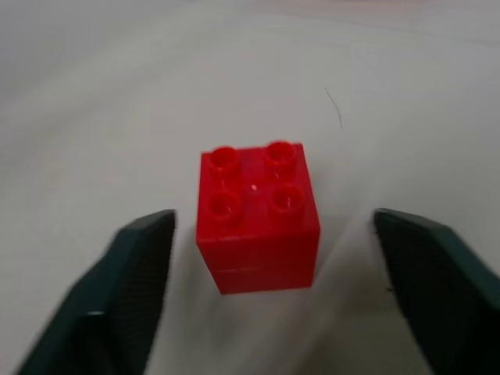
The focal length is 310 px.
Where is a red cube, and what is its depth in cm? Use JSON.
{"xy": [258, 226], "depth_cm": 7.4}
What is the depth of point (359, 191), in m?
0.110
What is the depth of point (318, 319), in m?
0.088
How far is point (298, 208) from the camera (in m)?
0.072
